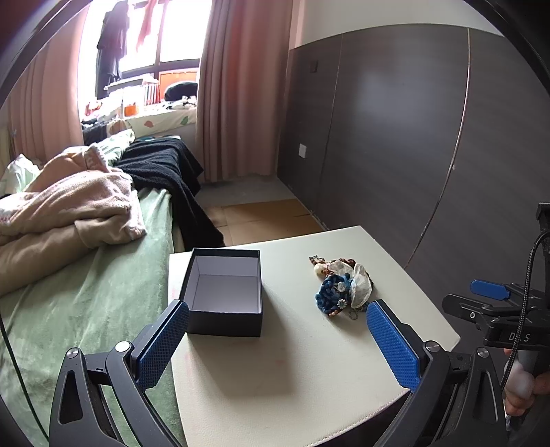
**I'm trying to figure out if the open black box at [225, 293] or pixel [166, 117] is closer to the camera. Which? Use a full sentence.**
Of the two, the open black box at [225, 293] and pixel [166, 117], the one nearest the camera is the open black box at [225, 293].

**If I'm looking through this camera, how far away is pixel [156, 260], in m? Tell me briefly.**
Pixel [156, 260] is at a depth of 0.366 m.

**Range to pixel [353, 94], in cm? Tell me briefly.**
The camera is separated from pixel [353, 94] by 80.6 cm.

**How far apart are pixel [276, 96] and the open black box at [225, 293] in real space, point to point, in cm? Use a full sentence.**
Between pixel [276, 96] and the open black box at [225, 293], the distance is 155.9 cm.

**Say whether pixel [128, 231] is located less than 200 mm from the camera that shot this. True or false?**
False.

